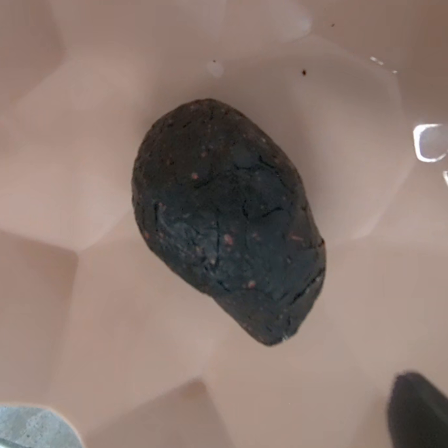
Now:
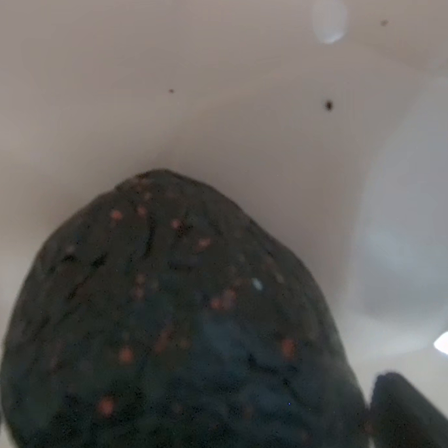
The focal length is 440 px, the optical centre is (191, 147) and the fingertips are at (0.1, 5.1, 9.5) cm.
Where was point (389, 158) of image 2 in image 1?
[339, 106]
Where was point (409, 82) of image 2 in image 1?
[347, 59]
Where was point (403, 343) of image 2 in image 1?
[353, 233]
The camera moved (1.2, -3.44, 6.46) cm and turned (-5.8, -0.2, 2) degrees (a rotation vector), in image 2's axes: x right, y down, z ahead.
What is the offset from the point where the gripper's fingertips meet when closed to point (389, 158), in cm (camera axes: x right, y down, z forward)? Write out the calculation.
Match in image 1: (339, 106)
Lens distortion: small
Without the rotation = (339, 106) rotated by (5.8, 0.2, -2) degrees = (341, 55)
Parallax in y = 55 − 158 = -103 px
Pixels from centre = 55 − 147 = -92 px
Depth = (focal length × move down − pixels from centre × move ahead) / parallax = (440 × (-3.44) − (-92) × 6.46) / (-103) = (-1513.6 − (-594.32)) / (-103) = -919.28 / (-103) = 8.9 cm
Right of the camera = (x − centre x) × depth / focal length = (389 − 191) × 8.9 / 440 = 4.0 cm
Down from the camera = (y − centre y) × depth / focal length = (158 − 147) × 8.9 / 440 = 0.2 cm
Offset = (right, down, depth) − fingertips = (4.0, 0.2, 8.9) − (0.1, 5.1, 9.5) = (3.9, -4.9, -0.6) cm
Between the fingers? no
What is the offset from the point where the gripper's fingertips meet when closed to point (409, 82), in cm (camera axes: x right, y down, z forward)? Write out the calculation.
Match in image 1: (347, 59)
Lens distortion: small
Without the rotation = (347, 59) rotated by (5.8, 0.2, -2) degrees = (349, 6)
Parallax in y = 6 − 82 = -76 px
Pixels from centre = 6 − 147 = -141 px
Depth = (focal length × move down − pixels from centre × move ahead) / parallax = (440 × (-3.44) − (-141) × 6.46) / (-76) = (-1513.6 − (-910.86)) / (-76) = -602.74 / (-76) = 7.9 cm
Right of the camera = (x − centre x) × depth / focal length = (409 − 191) × 7.9 / 440 = 3.9 cm
Down from the camera = (y − centre y) × depth / focal length = (82 − 147) × 7.9 / 440 = -1.2 cm
Offset = (right, down, depth) − fingertips = (3.9, -1.2, 7.9) − (0.1, 5.1, 9.5) = (3.8, -6.3, -1.6) cm
Between the fingers? no
